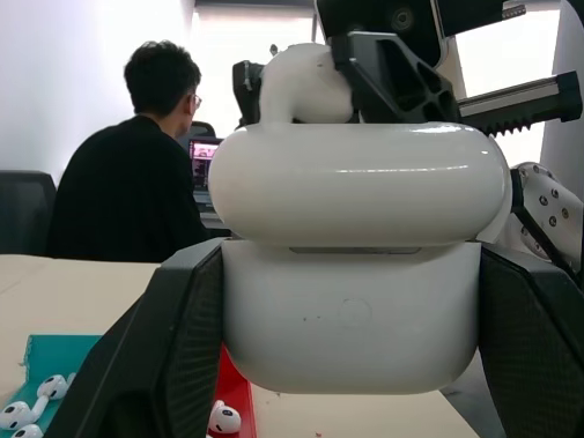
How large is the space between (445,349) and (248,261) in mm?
40

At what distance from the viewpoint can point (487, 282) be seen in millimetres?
83

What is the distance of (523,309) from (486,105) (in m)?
0.104

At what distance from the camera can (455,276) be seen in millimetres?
82

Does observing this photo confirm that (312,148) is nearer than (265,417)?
Yes

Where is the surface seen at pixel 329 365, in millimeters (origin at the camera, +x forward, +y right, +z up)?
(82, 7, -27)

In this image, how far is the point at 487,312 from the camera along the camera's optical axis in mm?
83

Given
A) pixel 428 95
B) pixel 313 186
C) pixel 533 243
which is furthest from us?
pixel 533 243

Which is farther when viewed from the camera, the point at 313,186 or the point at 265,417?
the point at 265,417

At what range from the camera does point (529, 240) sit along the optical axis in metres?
0.238

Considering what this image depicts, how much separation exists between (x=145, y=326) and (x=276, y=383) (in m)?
0.031

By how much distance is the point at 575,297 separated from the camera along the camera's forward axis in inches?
2.54

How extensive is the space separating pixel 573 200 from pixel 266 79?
0.731 feet

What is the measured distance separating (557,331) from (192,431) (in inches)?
2.19

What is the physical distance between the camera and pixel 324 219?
7.6 centimetres

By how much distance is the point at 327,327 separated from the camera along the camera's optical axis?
0.082 m

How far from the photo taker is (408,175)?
2.90 inches

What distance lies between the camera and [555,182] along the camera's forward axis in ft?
0.834

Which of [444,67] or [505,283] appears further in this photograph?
[444,67]

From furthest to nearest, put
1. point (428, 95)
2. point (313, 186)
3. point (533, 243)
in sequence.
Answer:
point (533, 243) > point (428, 95) > point (313, 186)

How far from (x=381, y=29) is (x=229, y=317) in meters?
0.139

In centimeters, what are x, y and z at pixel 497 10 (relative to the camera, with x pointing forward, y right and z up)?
(16.2, 7.5, 7.6)

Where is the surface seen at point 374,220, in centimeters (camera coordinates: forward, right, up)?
(7.6, 1.4, 0.0)
